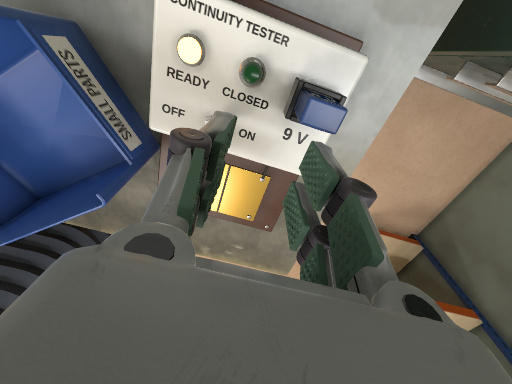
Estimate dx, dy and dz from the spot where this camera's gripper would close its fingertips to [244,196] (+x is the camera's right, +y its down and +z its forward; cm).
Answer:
(-2.0, 1.5, 17.4)

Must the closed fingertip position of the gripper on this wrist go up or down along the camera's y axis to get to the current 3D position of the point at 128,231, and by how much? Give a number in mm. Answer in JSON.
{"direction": "down", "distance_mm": 16}

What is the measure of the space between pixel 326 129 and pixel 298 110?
25 mm

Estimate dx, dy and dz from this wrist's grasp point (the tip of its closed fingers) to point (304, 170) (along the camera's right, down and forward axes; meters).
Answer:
(0.026, -0.004, 0.001)

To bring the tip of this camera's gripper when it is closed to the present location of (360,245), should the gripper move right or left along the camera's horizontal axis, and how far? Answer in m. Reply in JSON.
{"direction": "right", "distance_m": 0.028}

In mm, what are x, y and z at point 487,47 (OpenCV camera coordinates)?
(349, -218, 327)

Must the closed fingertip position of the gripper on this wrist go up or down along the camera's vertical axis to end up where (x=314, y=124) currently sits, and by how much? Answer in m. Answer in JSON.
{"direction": "up", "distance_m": 0.035}

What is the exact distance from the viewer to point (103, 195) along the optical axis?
178 millimetres

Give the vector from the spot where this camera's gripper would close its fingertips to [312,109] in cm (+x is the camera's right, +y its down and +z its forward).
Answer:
(3.2, -4.2, 0.6)

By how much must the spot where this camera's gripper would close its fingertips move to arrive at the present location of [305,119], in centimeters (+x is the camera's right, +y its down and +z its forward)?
(2.8, -3.7, 0.9)

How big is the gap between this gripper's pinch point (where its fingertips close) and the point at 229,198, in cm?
18.2

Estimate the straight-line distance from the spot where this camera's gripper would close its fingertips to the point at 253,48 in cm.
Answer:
10.3

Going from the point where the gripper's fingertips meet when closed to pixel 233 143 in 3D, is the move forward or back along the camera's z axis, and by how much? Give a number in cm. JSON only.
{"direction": "forward", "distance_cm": 7.3}

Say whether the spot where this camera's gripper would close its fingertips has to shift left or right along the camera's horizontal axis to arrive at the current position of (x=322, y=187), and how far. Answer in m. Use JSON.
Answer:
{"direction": "right", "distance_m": 0.027}

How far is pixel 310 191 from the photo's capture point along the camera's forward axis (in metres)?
0.11

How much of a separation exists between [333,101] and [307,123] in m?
0.03

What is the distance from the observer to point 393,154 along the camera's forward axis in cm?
109.2

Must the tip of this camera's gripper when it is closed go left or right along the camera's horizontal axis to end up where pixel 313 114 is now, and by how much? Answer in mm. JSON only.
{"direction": "right", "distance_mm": 33}

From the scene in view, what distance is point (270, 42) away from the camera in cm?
15.8

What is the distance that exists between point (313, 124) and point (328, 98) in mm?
29
